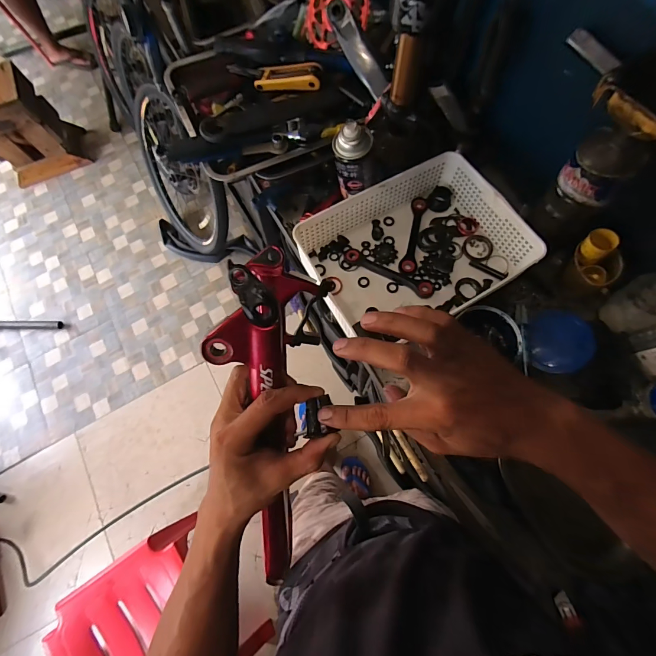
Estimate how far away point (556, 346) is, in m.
0.545
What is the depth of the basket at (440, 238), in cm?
58.4
